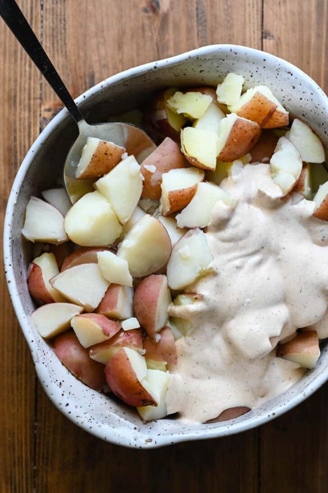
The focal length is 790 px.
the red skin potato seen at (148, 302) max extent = 42 mm
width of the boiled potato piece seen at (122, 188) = 32 mm
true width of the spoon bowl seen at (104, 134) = 62 mm
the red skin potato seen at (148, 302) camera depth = 521 mm
